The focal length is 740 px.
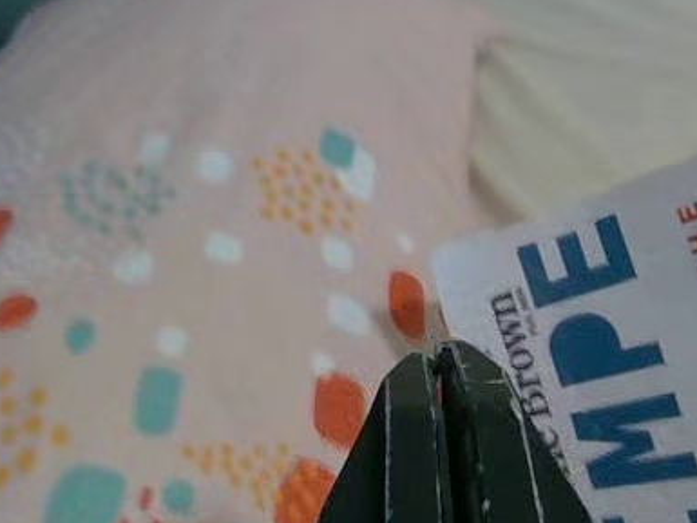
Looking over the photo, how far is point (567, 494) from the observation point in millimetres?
75

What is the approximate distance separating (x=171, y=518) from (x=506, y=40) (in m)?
0.49

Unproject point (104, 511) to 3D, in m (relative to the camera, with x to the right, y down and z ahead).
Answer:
(-0.087, 0.089, 0.268)

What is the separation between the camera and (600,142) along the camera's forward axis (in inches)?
21.13

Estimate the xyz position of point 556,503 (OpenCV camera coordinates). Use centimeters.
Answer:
(2.1, 2.5, 7.4)

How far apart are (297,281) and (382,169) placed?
100mm

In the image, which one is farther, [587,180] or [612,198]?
[587,180]

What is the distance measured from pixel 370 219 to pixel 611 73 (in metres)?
0.32

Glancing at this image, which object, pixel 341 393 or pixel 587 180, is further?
pixel 587 180

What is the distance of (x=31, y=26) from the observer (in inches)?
20.56

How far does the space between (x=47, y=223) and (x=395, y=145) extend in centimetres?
18.9

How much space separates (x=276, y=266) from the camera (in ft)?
1.12

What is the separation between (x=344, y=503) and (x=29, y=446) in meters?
0.23

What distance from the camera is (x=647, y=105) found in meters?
0.56

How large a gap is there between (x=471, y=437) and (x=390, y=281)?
0.28 m

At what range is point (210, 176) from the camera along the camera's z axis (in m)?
0.37

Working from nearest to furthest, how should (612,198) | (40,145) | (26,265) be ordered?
1. (612,198)
2. (26,265)
3. (40,145)

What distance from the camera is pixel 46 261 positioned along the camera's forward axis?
33.4cm

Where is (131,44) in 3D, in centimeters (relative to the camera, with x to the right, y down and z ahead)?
(-13.3, -13.3, 45.8)

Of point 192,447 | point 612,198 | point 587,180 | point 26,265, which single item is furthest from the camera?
point 587,180

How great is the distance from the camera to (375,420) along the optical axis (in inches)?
3.61

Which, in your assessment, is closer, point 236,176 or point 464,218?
point 236,176

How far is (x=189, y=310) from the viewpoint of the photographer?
319 mm
